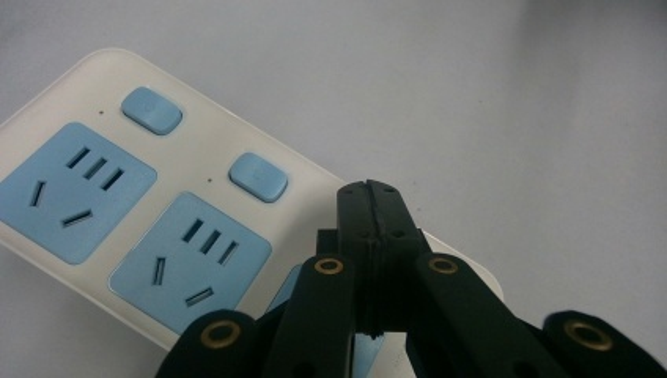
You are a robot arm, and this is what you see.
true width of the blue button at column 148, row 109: 1.2 cm
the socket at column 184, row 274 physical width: 3.4 cm
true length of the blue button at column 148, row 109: 1.9 cm
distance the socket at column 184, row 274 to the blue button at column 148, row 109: 5.7 cm
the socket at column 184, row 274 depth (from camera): 10.0 cm
